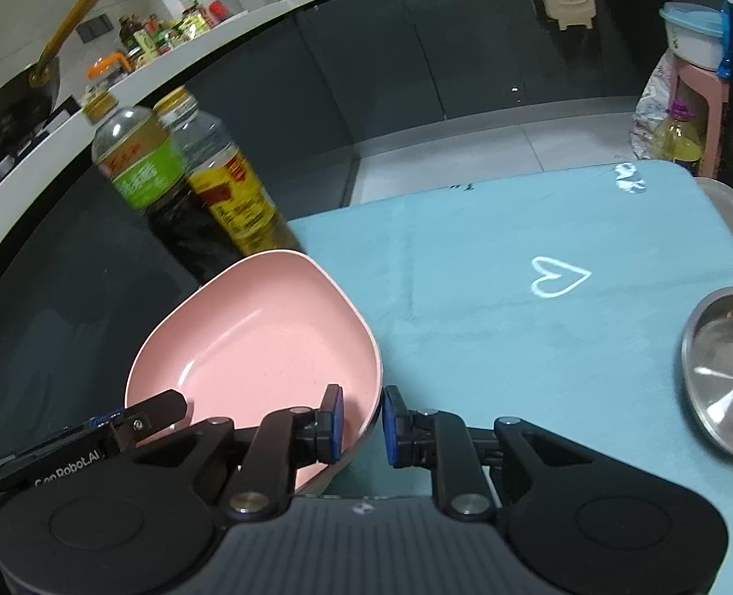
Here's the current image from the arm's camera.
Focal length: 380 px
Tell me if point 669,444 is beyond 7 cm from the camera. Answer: yes
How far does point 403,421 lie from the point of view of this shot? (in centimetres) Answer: 10.1 cm
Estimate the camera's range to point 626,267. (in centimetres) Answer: 24.2 cm
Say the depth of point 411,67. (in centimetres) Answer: 116.8 cm
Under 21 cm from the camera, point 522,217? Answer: no
